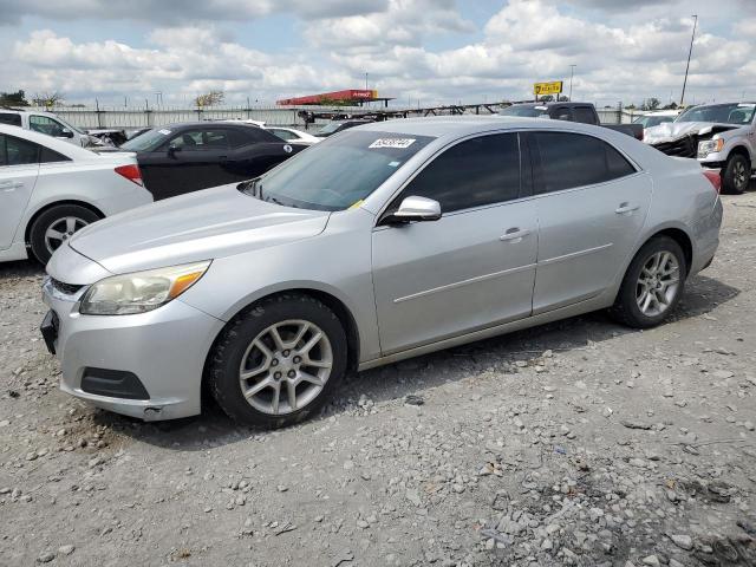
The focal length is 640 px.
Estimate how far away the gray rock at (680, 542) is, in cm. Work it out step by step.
Endpoints: (670, 540), (692, 540)
Real span ≈ 8.6 cm
Span in the image = 692 − 670 = 22 px
Depth = focal length × real span / span in the image = 640 × 8.6 / 22 = 250.2 cm
